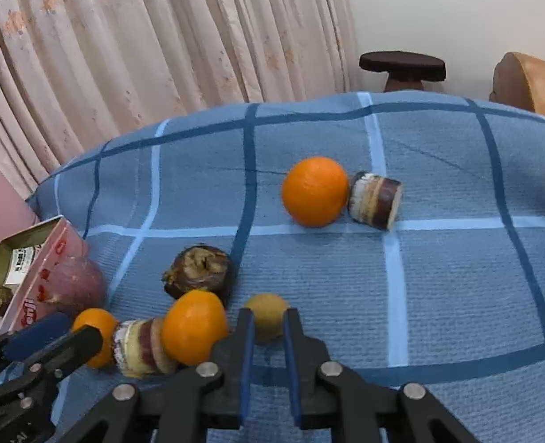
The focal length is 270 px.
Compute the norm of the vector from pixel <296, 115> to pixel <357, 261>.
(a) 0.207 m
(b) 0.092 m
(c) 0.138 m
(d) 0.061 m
(c) 0.138 m
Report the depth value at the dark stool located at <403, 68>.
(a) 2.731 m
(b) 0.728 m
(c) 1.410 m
(c) 1.410 m
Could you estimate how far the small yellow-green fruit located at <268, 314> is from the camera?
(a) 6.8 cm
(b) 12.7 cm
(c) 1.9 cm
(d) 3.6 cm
(b) 12.7 cm
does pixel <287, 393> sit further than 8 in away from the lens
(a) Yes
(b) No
(b) No
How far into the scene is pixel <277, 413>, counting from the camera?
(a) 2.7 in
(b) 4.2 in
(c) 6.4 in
(b) 4.2 in
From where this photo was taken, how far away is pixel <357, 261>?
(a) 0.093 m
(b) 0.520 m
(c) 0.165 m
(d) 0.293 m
(c) 0.165 m
